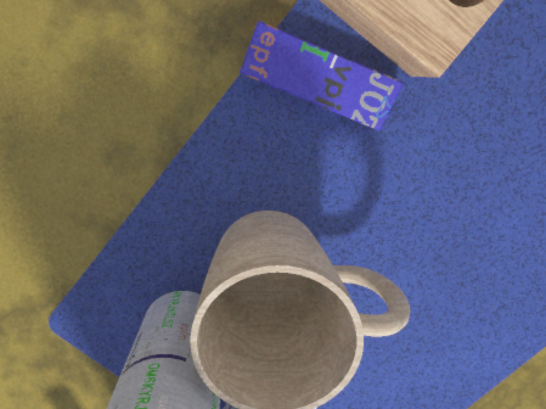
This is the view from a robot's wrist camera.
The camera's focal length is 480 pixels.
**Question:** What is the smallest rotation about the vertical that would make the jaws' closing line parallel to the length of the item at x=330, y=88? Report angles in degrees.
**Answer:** 21 degrees

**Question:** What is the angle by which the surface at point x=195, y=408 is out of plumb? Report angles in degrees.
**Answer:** 0 degrees

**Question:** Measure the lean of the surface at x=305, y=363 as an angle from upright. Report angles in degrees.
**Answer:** 2 degrees

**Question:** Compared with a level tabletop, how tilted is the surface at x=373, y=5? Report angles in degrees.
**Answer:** 0 degrees

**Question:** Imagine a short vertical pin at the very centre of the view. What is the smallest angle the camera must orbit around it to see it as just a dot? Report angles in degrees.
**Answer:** 15 degrees

